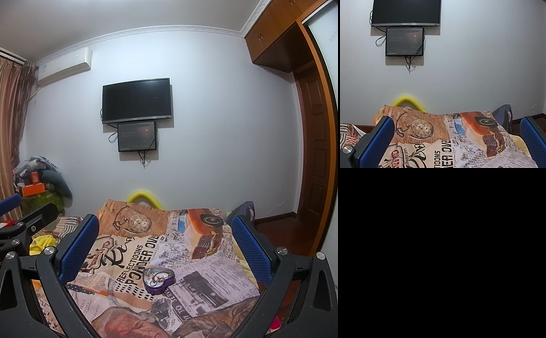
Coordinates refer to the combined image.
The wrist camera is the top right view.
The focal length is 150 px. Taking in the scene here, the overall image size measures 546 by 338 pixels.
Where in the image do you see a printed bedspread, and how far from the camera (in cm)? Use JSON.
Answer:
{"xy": [432, 162], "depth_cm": 51.3}

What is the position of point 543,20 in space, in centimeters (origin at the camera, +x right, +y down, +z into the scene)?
(149.9, -94.3, 175.8)

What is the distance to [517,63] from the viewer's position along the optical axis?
1786 millimetres

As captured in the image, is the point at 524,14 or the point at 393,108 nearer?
the point at 393,108

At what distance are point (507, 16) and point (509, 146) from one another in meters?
1.608

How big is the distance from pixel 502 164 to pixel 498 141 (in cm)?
20.7

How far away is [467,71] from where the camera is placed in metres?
1.682

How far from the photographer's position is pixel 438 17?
4.765 feet

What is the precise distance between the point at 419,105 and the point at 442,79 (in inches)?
14.85

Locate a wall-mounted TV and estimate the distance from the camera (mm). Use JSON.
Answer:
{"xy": [406, 6], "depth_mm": 1370}

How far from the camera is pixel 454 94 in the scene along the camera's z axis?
170.4cm

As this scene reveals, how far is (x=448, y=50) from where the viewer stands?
5.250 ft

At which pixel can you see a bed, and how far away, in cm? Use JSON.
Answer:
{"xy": [446, 162], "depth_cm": 51.7}

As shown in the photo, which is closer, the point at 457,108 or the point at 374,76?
the point at 374,76

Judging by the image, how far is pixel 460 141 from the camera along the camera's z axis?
28.72 inches

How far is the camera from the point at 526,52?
5.863ft

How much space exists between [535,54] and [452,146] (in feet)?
6.162

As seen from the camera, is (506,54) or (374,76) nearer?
(374,76)

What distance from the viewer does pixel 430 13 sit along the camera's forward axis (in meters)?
1.429

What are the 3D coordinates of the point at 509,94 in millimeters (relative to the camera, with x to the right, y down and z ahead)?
(862, 152, 1847)
